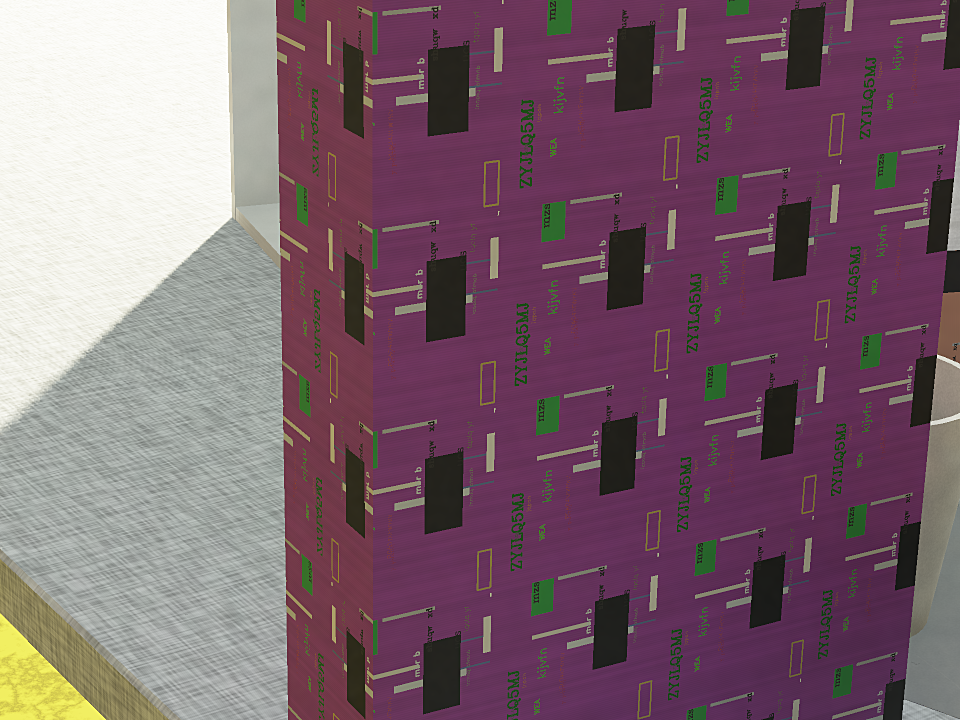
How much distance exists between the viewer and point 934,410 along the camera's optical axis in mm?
830

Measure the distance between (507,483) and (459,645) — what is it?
50 millimetres

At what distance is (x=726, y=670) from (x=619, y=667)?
0.136 ft

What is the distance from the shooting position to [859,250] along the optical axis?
2.175 feet

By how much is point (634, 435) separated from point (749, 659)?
9.7 cm

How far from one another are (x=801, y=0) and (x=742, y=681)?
21.5cm

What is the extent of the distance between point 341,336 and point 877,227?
0.556ft

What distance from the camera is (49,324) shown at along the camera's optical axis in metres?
1.109

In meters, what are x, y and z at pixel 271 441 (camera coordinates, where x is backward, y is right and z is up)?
(-0.976, -0.092, -0.036)

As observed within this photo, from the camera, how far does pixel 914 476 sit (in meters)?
0.705

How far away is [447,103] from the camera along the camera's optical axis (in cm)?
57.8

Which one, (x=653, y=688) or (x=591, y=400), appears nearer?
(x=591, y=400)

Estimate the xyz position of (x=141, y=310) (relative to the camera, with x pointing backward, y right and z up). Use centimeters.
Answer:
(-113.0, -17.2, 2.5)

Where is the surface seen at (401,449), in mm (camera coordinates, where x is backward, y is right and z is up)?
(-606, -21, -24)

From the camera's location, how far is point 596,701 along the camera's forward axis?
2.200 feet

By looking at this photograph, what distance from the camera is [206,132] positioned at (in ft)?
4.756

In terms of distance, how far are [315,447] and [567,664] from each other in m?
0.101

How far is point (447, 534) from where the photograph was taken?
24.53 inches

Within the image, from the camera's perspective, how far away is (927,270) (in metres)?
0.679

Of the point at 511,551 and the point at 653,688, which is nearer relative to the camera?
the point at 511,551
